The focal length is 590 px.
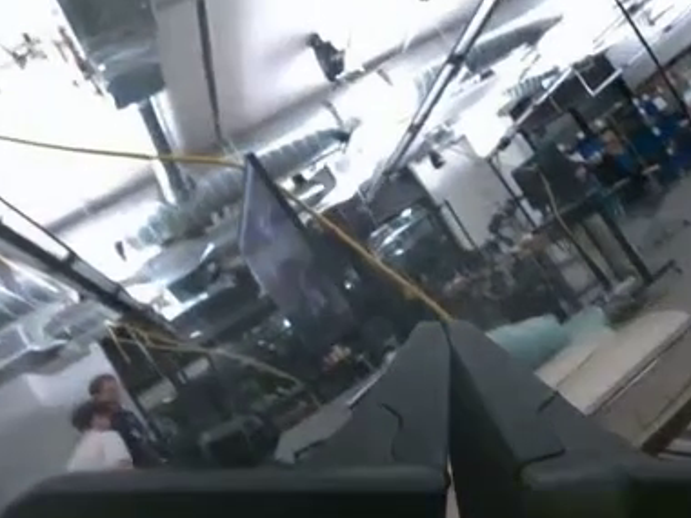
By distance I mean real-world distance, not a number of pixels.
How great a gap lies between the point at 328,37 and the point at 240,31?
761mm

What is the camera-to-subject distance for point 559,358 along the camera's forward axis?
0.492 meters

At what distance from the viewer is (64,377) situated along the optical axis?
5.172 meters

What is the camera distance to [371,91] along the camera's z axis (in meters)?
5.209

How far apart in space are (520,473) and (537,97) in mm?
5590

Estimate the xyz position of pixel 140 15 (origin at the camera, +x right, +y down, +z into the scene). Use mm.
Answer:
(-897, -1077, 2643)

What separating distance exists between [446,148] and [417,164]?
0.298 m

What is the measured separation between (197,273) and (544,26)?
12.579ft

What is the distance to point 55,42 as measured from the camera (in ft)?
10.020

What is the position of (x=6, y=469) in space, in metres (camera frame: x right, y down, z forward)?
(-2.769, 1.729, 5.117)

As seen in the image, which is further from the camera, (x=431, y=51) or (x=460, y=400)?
(x=431, y=51)

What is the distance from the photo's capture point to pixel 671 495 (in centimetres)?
3.5

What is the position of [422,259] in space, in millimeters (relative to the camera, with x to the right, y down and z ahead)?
(687, -2, 5151)

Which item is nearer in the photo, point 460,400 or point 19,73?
point 460,400

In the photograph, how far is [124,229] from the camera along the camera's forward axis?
511.6cm

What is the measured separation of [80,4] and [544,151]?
12.625 feet

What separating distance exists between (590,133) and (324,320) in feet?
14.986

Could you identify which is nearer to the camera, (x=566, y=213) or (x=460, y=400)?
(x=460, y=400)

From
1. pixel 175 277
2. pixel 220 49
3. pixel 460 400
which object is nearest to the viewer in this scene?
pixel 460 400

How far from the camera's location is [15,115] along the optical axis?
3.403 m

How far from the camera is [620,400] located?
0.337 m

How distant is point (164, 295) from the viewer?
535.9 cm

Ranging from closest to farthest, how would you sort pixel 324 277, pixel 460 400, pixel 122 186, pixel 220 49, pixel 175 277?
pixel 460 400
pixel 324 277
pixel 220 49
pixel 122 186
pixel 175 277
